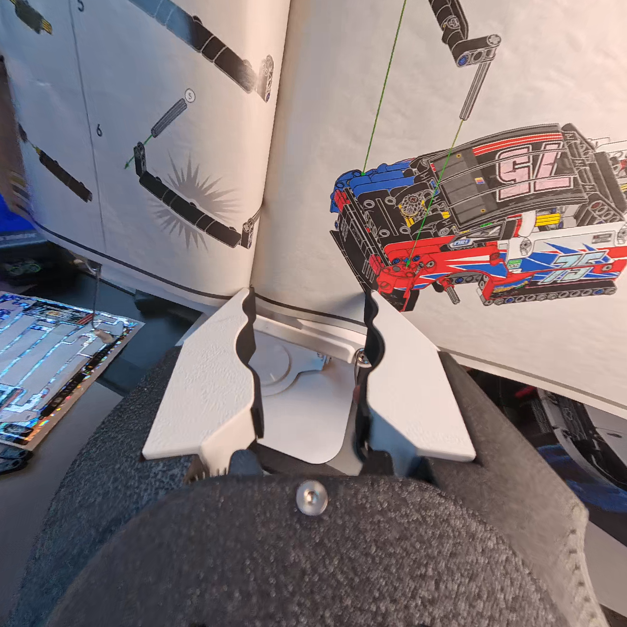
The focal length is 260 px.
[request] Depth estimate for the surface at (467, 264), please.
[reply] 138 millimetres
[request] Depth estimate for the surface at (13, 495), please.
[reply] 219 millimetres
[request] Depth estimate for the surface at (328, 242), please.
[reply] 145 millimetres
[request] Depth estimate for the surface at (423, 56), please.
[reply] 112 millimetres
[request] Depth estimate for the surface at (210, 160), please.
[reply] 124 millimetres
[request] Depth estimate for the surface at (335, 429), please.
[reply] 283 millimetres
